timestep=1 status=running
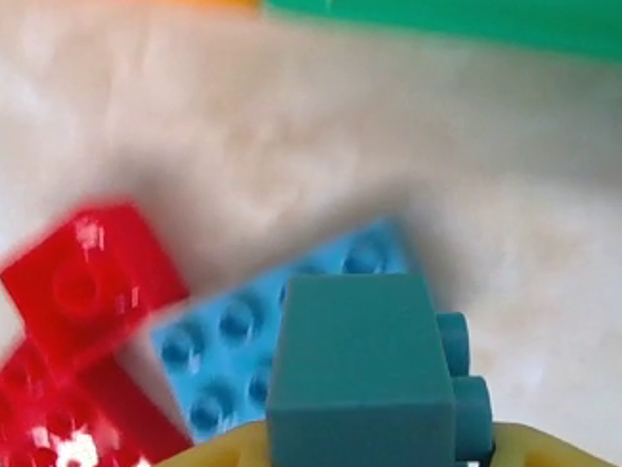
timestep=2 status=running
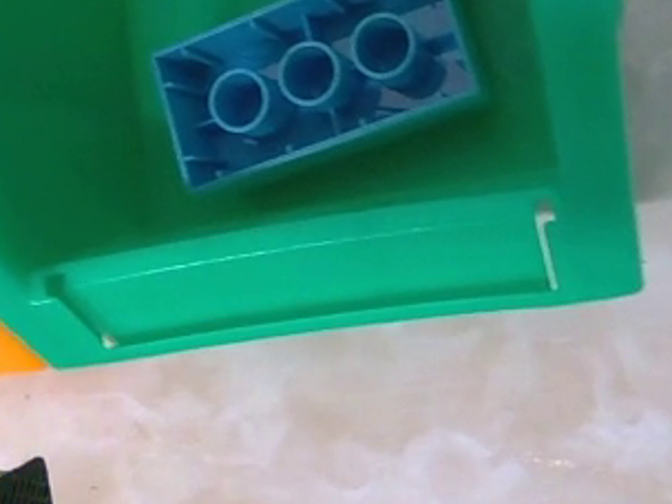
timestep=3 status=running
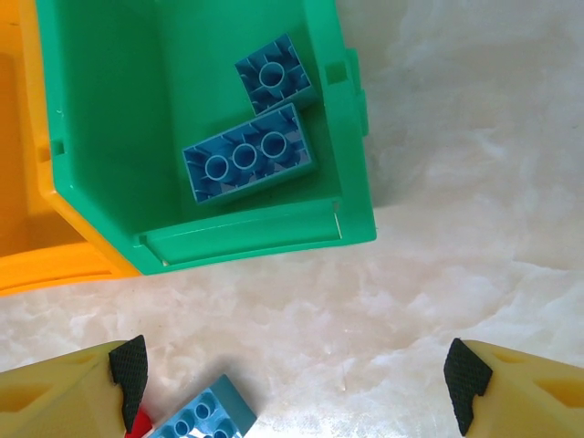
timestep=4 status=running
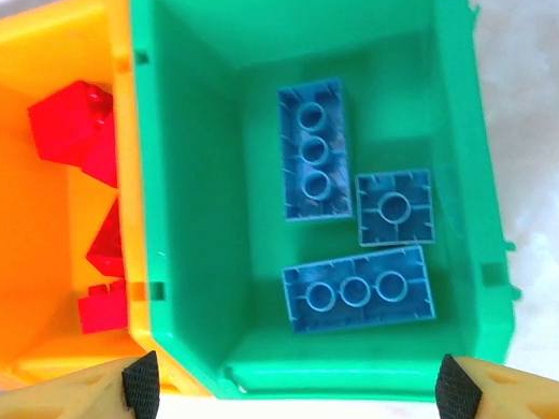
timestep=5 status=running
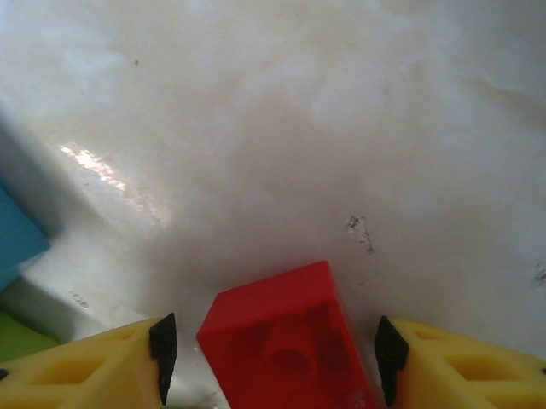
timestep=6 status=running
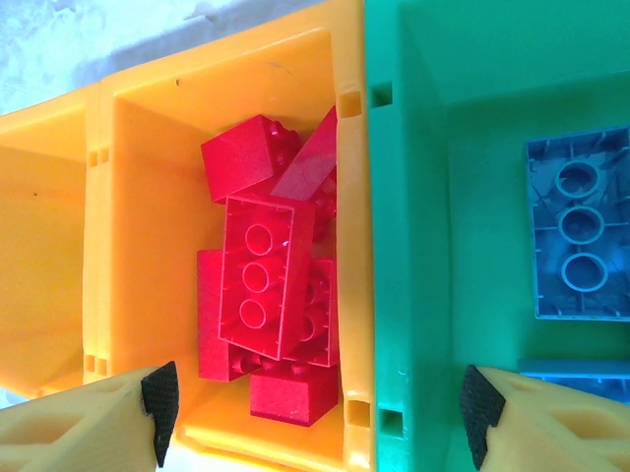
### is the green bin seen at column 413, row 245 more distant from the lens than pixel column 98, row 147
No.

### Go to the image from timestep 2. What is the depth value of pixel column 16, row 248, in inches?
Approx. 6.5 inches.

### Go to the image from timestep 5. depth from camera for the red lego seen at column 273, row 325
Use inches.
Approx. 2.9 inches.

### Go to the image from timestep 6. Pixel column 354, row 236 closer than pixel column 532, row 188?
Yes.

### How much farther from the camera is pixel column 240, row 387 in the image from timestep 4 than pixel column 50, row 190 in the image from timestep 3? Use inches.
1.6 inches.

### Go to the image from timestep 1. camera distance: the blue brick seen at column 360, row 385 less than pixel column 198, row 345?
Yes.

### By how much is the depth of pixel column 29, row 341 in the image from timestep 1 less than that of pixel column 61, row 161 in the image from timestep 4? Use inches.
2.2 inches.

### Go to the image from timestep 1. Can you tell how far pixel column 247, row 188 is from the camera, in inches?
Approx. 7.7 inches.

